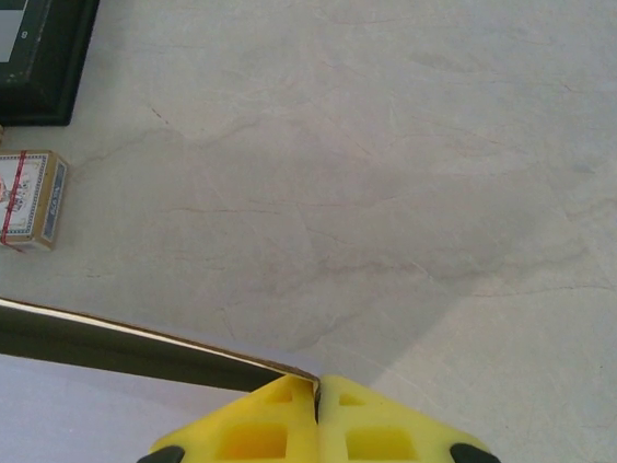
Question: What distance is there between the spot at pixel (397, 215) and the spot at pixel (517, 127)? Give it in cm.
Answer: 10.2 cm

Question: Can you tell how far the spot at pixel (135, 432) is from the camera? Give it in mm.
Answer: 220 mm

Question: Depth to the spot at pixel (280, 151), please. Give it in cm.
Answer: 27.6 cm

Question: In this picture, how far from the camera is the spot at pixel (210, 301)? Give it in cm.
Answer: 24.3 cm

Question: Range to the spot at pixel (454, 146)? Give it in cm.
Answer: 27.3 cm

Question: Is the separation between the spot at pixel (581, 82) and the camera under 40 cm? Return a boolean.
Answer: True

